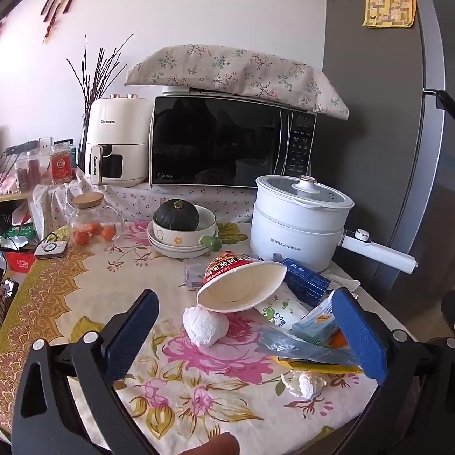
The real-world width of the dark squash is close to 10 centimeters.
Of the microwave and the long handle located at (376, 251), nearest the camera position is the long handle.
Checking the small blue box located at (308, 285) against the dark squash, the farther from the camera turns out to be the dark squash.
